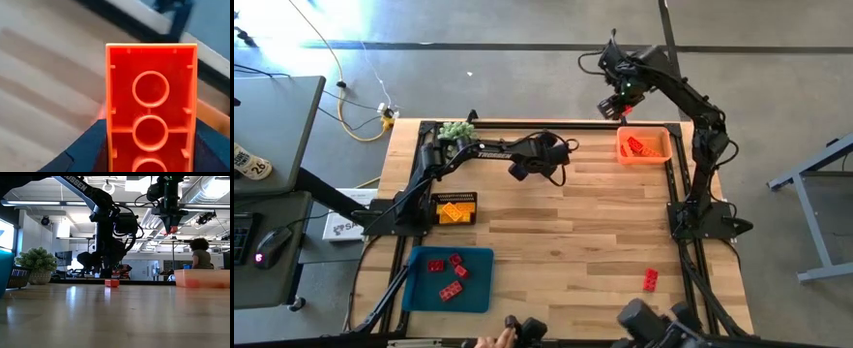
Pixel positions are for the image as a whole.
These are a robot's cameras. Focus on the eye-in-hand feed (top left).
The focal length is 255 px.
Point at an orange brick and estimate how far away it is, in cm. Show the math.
Pixel: (150, 128)
Opposite edges: (106, 132), (195, 132)
Apparent span = 195 - 106 = 89 px
True span ≈ 3.1 cm
Distance from the camera = focal length · true span / apparent span = 255 · 3.1 / 89 = 8.9 cm
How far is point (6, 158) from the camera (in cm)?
33.2
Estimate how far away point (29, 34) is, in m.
0.31
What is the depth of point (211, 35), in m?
1.28
